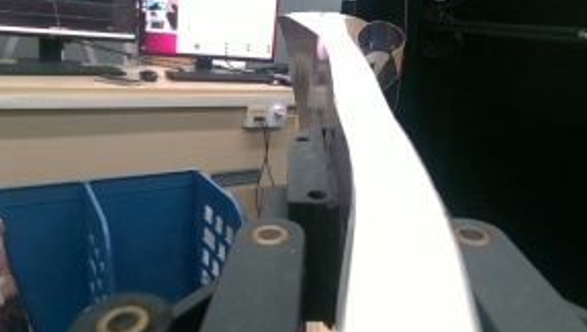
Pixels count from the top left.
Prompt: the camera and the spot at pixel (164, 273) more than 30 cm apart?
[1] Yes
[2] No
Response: 1

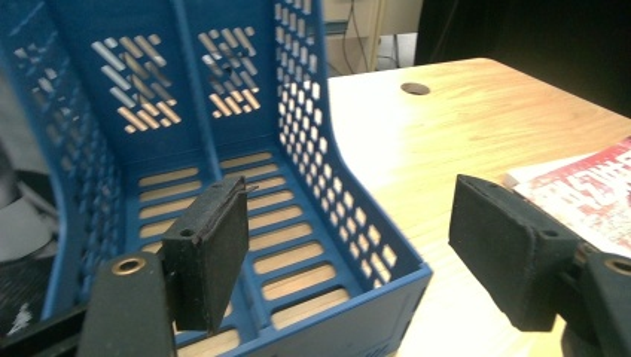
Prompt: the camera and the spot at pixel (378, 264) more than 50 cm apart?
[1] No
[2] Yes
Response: 1

